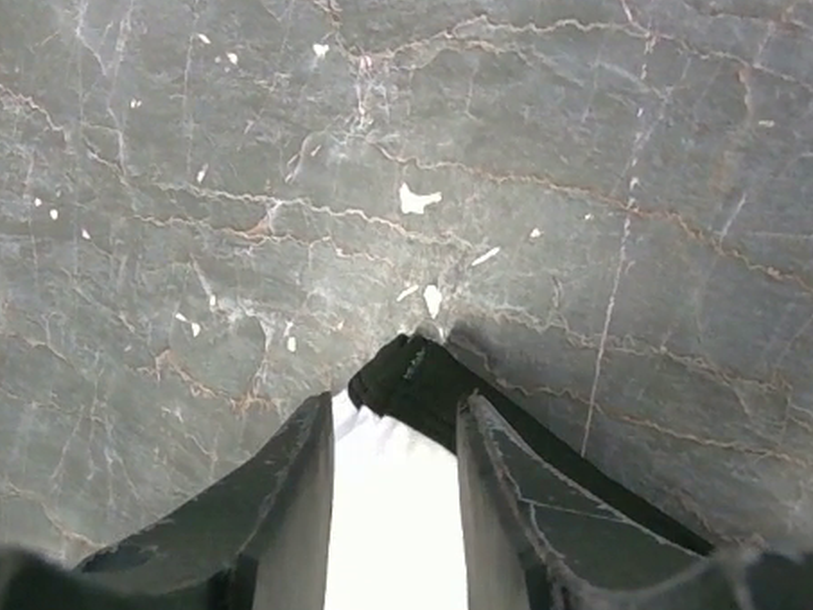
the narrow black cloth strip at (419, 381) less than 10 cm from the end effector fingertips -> Yes
